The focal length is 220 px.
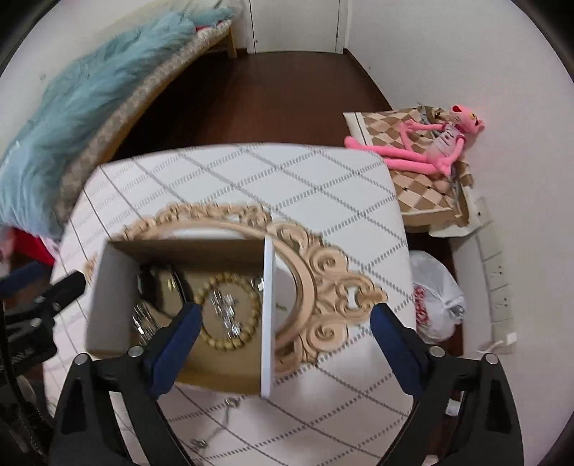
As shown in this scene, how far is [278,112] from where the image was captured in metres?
1.068

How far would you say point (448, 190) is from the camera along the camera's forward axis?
55.6 centimetres

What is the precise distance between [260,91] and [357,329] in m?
1.477

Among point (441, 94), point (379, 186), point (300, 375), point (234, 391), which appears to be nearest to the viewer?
point (234, 391)

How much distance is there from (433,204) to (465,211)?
4.73 inches

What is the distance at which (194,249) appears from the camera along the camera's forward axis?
0.192 metres

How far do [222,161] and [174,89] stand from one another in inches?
67.13

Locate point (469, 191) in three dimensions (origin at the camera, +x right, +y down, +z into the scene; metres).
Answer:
(0.561, -0.161, 0.485)

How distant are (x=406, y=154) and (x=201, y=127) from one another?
1029 millimetres

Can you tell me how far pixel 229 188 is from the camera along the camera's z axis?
0.281 metres

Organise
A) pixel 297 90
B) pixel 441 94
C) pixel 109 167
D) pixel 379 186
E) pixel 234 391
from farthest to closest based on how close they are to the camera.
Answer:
pixel 297 90, pixel 441 94, pixel 109 167, pixel 379 186, pixel 234 391

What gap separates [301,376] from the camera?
189 millimetres

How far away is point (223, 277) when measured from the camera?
225 mm

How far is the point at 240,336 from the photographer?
0.201 metres

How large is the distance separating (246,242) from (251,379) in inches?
5.22

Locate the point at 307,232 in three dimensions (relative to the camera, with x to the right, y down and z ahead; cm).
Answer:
(2.6, -1.3, 25.2)

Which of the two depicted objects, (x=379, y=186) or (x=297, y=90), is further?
(x=297, y=90)

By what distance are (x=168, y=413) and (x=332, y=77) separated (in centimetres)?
188.5

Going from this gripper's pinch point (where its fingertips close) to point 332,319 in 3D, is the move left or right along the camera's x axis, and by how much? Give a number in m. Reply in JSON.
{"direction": "right", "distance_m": 0.047}

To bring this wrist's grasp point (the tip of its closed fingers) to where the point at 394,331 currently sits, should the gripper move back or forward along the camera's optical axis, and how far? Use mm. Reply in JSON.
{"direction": "back", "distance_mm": 47}

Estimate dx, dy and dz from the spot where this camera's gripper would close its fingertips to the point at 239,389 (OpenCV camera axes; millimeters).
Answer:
(-35, 72, 7)

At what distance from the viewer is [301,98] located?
3.711 feet

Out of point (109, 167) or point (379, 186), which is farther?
point (109, 167)

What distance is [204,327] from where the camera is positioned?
0.682ft

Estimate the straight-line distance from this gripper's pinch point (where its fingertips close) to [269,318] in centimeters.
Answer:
2.5

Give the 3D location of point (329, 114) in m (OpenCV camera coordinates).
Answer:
(0.247, -0.713, 1.057)

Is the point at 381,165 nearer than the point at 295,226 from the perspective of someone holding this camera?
No
